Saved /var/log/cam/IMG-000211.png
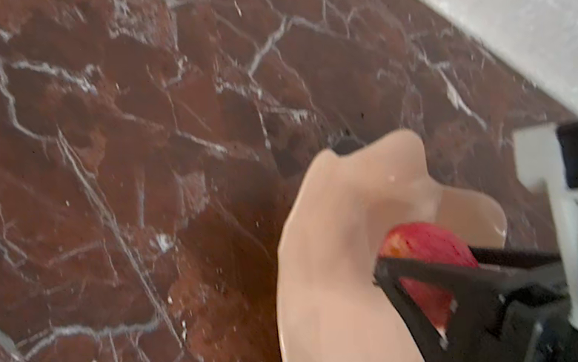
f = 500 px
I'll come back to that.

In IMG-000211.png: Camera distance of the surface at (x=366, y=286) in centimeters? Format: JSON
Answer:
{"result_cm": 40.8}
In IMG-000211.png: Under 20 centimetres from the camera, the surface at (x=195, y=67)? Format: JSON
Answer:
{"result": false}
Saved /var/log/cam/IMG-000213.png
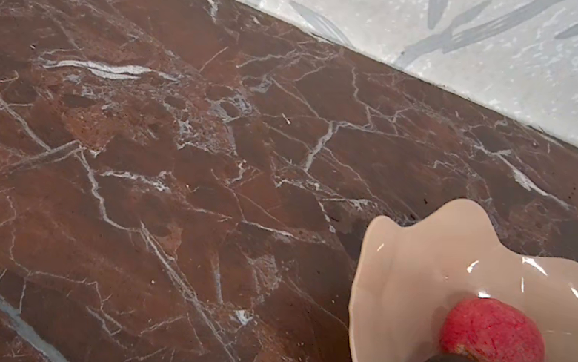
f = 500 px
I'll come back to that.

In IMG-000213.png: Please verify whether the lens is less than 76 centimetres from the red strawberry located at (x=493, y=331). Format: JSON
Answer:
{"result": true}
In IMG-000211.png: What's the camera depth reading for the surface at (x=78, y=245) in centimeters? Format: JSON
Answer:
{"result_cm": 27.0}
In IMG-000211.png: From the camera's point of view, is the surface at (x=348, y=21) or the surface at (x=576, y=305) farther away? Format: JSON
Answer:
{"result": "surface at (x=348, y=21)"}
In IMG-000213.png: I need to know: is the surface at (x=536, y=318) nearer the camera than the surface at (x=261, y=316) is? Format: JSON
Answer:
{"result": false}
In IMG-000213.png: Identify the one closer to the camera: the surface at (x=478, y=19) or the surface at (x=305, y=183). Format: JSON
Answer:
{"result": "surface at (x=305, y=183)"}
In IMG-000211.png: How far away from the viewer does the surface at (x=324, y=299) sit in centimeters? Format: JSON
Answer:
{"result_cm": 37.2}
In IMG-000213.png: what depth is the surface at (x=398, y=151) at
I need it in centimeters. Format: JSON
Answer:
{"result_cm": 55.1}
